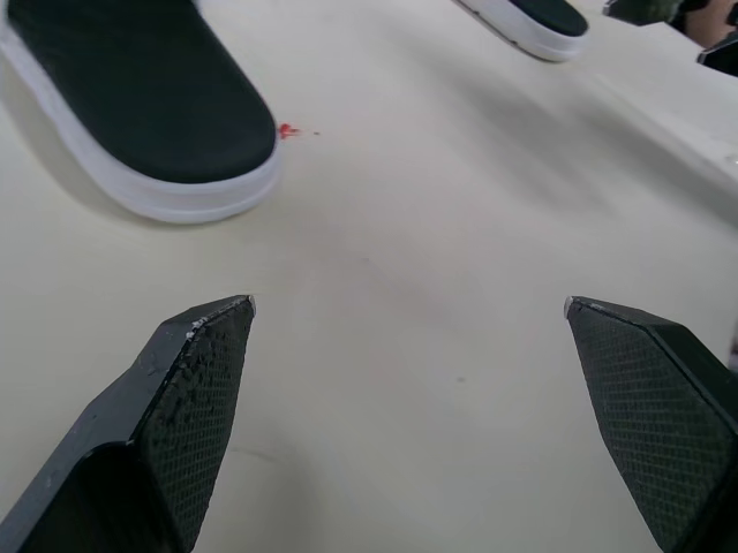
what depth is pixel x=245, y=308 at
Close to 3.8 in.
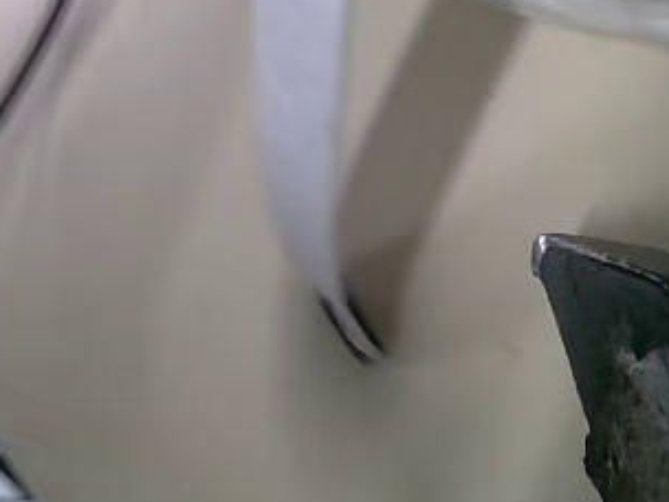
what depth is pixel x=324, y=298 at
Close to 5.1 in.
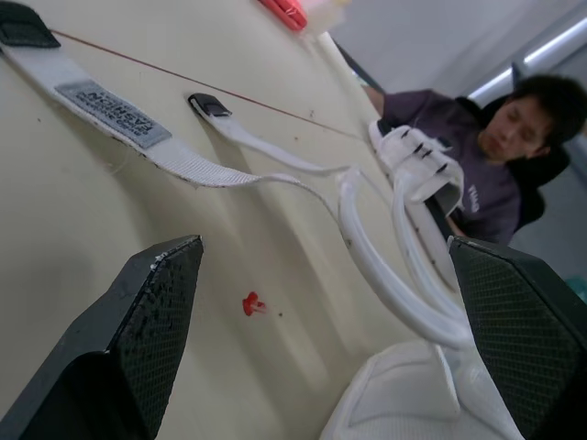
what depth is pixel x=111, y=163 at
Close to 5.2 in.
